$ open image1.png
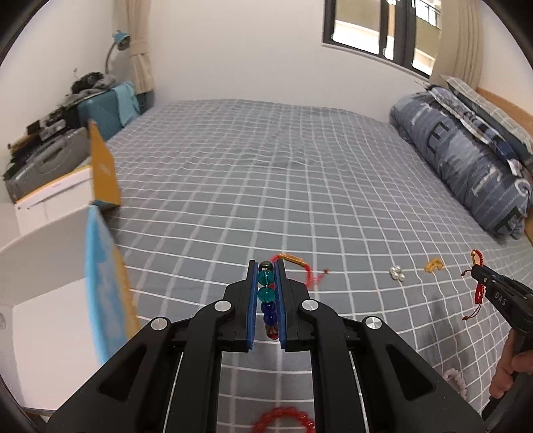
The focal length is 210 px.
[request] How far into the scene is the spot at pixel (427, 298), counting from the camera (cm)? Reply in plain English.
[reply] Its depth is about 24.2 cm.
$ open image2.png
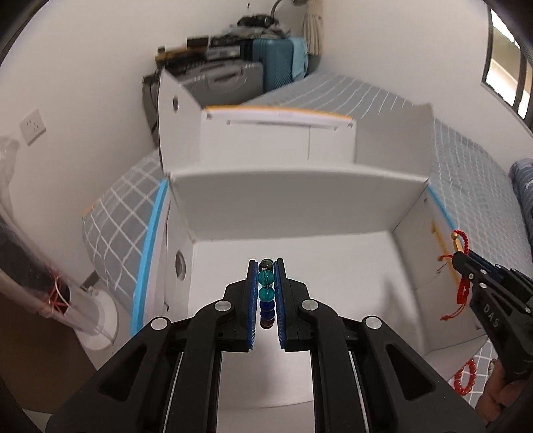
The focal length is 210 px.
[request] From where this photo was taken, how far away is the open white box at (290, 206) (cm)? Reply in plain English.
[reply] I'd say 23.9 cm.
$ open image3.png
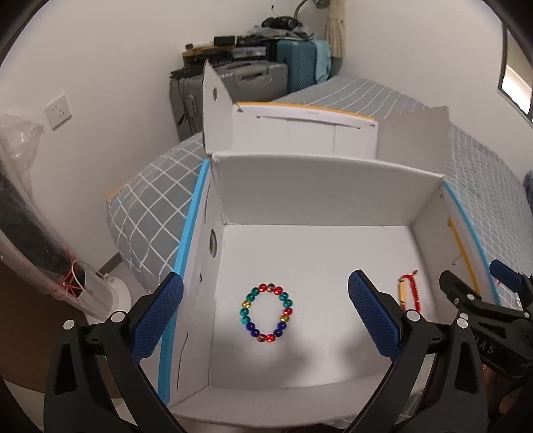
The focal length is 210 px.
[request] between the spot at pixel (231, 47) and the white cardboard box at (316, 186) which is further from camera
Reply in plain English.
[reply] That's the spot at pixel (231, 47).
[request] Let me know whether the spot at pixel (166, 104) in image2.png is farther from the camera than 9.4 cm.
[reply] Yes
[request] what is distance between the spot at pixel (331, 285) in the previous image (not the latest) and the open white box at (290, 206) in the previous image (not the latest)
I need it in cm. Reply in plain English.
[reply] The distance is about 11.7 cm.
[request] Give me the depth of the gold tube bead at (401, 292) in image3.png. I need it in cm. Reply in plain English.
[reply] About 22.4 cm.
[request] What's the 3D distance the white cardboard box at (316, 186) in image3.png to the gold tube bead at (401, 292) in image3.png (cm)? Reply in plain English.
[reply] About 19.1 cm, straight-line.
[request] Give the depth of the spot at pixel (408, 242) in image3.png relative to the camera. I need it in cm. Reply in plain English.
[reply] I'd say 28.2 cm.
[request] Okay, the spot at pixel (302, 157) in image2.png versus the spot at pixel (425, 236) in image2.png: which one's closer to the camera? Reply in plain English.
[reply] Should be the spot at pixel (425, 236) in image2.png.
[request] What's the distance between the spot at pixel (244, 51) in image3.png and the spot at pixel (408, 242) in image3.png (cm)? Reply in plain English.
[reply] It's about 84.4 cm.
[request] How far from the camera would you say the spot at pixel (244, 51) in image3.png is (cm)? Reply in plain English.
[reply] Estimated at 61.0 cm.
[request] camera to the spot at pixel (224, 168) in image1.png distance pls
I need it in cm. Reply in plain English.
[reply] 52.9 cm from the camera.
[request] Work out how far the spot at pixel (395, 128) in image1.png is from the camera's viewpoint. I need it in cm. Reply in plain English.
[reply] Estimated at 90.9 cm.
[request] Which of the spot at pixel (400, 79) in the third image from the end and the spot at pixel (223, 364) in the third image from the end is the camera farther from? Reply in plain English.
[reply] I'd go with the spot at pixel (400, 79) in the third image from the end.
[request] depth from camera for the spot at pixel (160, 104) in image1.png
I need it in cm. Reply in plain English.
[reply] About 97.6 cm.
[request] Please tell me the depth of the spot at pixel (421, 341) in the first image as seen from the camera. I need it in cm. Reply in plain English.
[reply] The camera is 19.0 cm from the spot at pixel (421, 341) in the first image.
